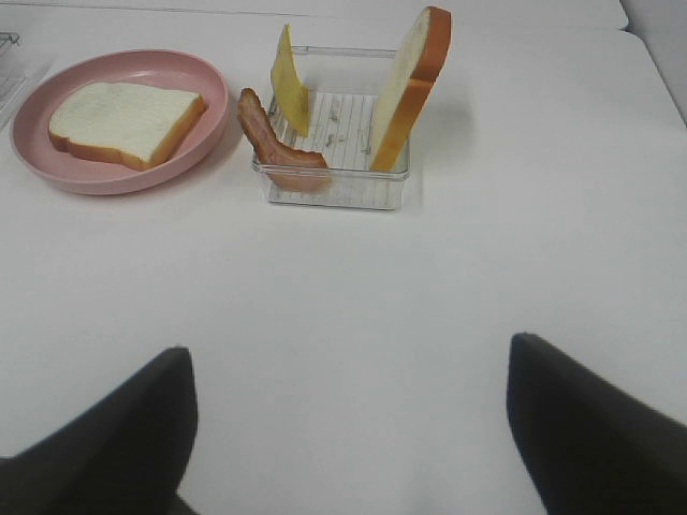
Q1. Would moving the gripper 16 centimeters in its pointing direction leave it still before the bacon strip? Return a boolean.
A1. true

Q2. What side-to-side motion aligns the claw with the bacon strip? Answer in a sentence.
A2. It's 5.3 centimeters to the left.

